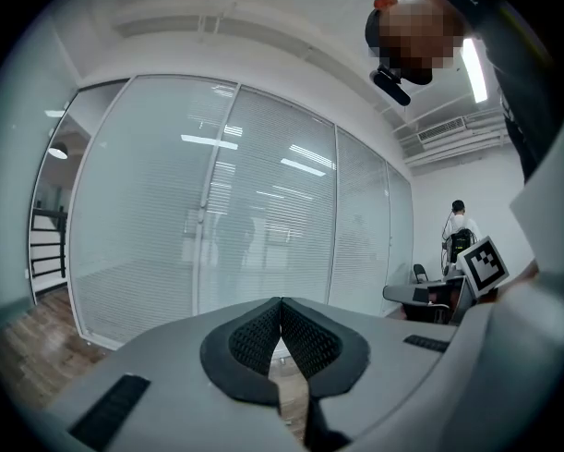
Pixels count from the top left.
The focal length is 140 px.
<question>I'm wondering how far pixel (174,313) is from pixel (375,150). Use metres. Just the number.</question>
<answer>2.798</answer>
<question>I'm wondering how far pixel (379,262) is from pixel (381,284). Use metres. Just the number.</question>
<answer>0.323</answer>
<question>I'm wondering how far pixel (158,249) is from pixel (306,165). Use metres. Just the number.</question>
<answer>1.249</answer>
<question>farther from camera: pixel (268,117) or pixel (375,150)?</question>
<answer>pixel (375,150)</answer>
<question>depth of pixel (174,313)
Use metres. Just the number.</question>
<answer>0.680</answer>
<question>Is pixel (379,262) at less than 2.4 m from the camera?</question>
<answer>yes</answer>
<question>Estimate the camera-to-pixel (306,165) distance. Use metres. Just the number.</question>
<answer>1.138</answer>
